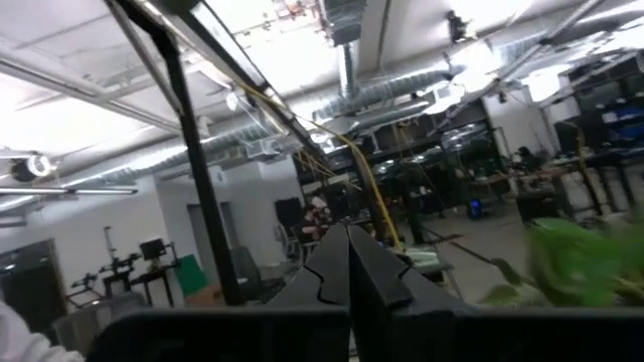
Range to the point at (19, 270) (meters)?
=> 4.408 m.
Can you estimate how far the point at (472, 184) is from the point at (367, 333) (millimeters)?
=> 5916 mm.
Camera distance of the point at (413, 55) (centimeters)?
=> 474.7 cm.
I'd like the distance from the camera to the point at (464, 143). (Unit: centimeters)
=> 545.9 cm.
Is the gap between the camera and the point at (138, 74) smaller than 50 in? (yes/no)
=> No.
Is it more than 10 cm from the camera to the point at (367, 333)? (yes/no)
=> No.
